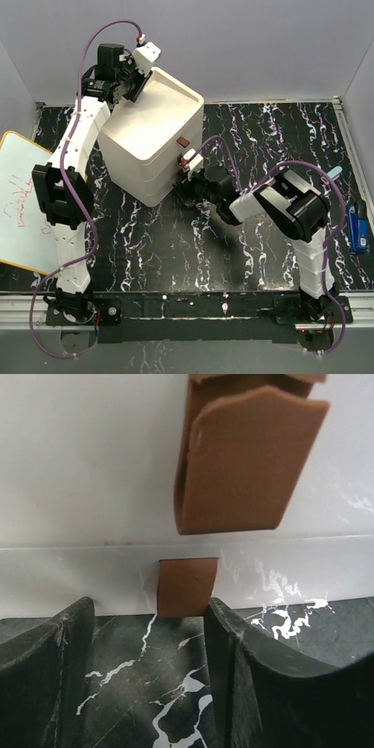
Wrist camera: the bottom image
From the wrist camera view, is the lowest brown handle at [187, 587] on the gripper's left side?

no

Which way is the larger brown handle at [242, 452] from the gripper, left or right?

right

